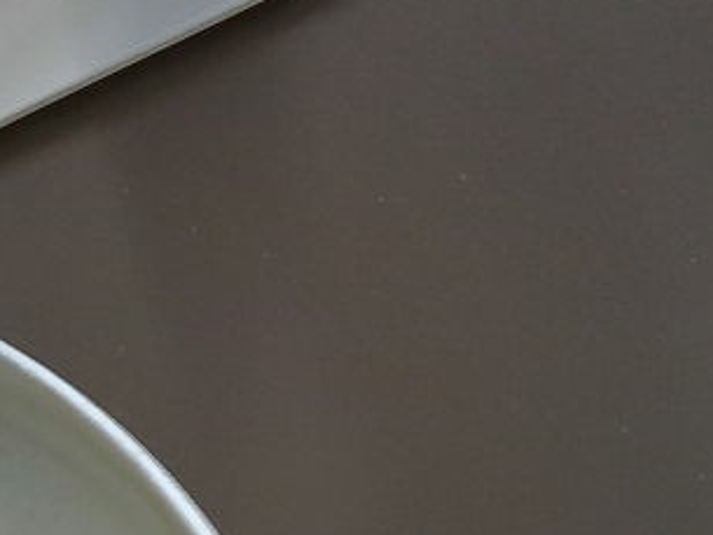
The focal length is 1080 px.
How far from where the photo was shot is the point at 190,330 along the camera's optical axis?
0.36 meters

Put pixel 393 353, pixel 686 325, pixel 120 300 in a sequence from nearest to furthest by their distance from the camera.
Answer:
pixel 686 325
pixel 393 353
pixel 120 300

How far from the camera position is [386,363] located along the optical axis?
34.4cm

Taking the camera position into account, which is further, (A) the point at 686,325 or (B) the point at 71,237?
(B) the point at 71,237

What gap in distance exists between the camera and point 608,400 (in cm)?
32.5

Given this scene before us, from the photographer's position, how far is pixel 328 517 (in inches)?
13.59

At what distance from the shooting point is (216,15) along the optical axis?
361mm

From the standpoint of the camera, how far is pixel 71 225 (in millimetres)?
379

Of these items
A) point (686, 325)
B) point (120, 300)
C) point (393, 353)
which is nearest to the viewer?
point (686, 325)

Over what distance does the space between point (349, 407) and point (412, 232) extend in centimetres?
5.9

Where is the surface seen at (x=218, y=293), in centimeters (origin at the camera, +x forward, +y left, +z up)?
(36.2, 4.6, -0.9)

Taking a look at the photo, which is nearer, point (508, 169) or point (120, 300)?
point (508, 169)

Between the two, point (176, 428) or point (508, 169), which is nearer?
point (508, 169)

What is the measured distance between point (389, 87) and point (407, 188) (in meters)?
0.03

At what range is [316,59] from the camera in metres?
0.36

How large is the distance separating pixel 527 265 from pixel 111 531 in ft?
0.63

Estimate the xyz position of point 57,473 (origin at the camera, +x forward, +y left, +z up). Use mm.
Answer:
(172, 49, -34)

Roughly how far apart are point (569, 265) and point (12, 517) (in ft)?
0.67

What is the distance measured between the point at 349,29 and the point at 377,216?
6.1 centimetres

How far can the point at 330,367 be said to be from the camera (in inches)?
13.74

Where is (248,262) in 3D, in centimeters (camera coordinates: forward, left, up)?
(35.9, 3.6, 0.2)

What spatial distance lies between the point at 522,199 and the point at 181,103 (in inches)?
4.72

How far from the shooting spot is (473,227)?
13.39 inches
